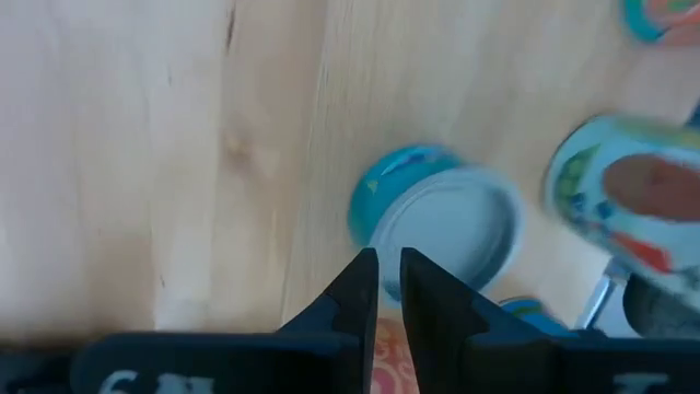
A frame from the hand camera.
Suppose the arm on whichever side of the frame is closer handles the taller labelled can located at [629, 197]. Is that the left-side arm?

no

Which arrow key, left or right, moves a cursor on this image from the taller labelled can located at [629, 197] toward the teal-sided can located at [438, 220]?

left

